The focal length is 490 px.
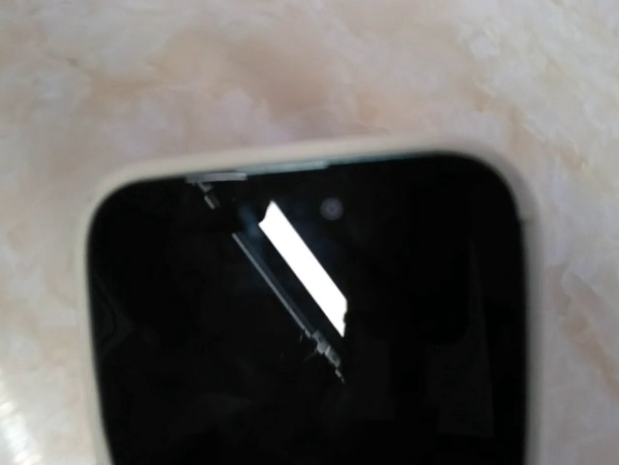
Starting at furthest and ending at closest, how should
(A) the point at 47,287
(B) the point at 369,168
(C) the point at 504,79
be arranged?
(C) the point at 504,79 > (B) the point at 369,168 > (A) the point at 47,287

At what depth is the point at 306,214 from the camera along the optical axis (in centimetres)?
19.8

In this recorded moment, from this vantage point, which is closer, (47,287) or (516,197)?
(47,287)

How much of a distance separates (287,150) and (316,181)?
1.9 centimetres

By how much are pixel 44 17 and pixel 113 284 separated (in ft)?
0.47

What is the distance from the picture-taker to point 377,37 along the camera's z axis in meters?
0.23

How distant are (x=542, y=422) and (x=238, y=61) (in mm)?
205

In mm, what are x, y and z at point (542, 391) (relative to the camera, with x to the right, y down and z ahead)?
(98, 66, 187)

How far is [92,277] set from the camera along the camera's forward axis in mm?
182

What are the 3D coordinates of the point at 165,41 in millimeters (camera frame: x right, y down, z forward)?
(-65, -90, 219)

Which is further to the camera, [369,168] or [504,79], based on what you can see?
[504,79]

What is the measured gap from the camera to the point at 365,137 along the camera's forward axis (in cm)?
21.3

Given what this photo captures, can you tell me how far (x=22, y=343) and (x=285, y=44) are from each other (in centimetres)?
17.3

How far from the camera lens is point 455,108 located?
0.733ft

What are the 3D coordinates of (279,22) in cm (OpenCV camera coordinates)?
(-1.2, -10.2, 22.9)

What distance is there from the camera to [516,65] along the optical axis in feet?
0.78

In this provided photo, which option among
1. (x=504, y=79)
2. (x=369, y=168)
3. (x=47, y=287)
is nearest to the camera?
(x=47, y=287)

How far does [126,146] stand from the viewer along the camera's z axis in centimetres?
20.1

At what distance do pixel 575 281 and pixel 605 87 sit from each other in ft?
0.38

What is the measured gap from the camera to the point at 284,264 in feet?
0.62

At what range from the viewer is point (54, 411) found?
6.54 inches

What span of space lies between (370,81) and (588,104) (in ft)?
0.39

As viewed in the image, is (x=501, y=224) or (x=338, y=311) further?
(x=501, y=224)
